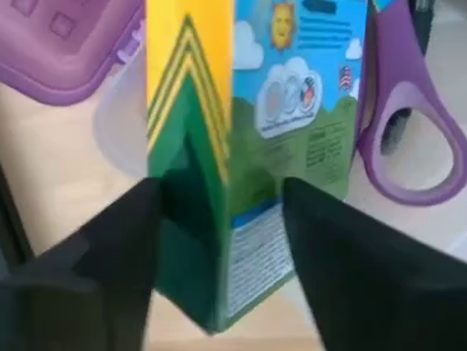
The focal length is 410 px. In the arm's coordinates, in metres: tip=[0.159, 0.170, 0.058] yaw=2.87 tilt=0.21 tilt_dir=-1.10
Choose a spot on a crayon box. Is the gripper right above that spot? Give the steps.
Crayon box: pixel (265, 98)
Going straight down, the gripper lands at: (224, 197)
Gap right in the image: about 0.010 m
Gap up in the image: about 0.028 m
Image right, in the arm's axes = (cos(yaw), sin(yaw)) = (cos(2.87), sin(2.87)) = (-0.963, 0.268)
Image up, in the arm's axes = (-sin(yaw), cos(yaw)) = (-0.268, -0.963)
Move = gap right * image right + gap up * image up = 0.010 * (-0.963, 0.268) + 0.028 * (-0.268, -0.963) = (-0.017, -0.024) m
Goal = tip + move = (0.159, 0.170) + (-0.017, -0.024) = (0.142, 0.146) m
Length of the move = sqrt((-0.017)^2 + (-0.024)^2) = 0.029 m
Lined up (within 0.02 m)? 0.029 >= 0.02, so no
